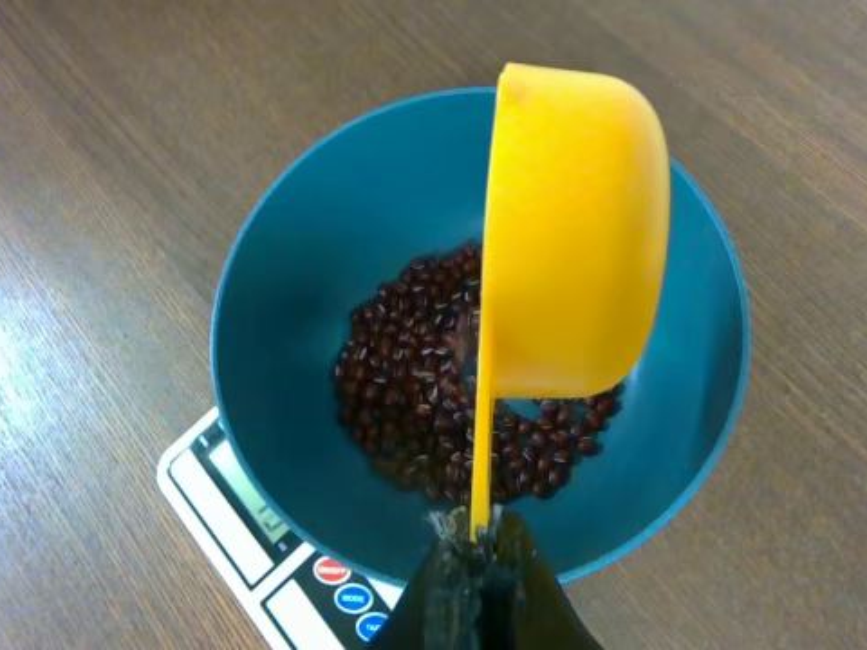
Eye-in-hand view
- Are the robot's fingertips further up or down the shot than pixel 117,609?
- Up
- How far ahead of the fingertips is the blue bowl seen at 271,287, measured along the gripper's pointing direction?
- 12.4 centimetres
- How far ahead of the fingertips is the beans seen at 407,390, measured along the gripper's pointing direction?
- 13.1 centimetres
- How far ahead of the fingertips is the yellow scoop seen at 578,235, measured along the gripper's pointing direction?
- 2.4 centimetres
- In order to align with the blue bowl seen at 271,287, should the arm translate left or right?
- Left
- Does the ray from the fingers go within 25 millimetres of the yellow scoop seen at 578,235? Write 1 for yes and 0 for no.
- 0
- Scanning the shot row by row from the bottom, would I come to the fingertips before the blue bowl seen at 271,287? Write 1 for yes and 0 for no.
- 1
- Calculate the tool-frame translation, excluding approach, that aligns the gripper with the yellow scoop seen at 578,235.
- 1.5 centimetres right and 4.4 centimetres up
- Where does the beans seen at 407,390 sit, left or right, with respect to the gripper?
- Left
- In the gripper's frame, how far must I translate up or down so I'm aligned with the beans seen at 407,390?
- 5.1 centimetres down
